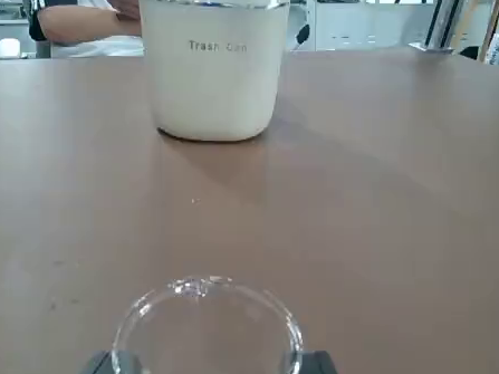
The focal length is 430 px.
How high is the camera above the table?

179 millimeters

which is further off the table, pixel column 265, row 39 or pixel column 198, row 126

Pixel column 265, row 39

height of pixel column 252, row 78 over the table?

65 millimeters

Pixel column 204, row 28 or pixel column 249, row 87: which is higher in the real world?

Pixel column 204, row 28

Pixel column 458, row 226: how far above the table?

0 millimeters

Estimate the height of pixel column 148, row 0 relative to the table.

122 millimeters

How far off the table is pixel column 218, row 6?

123 millimeters

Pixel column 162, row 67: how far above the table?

69 millimeters

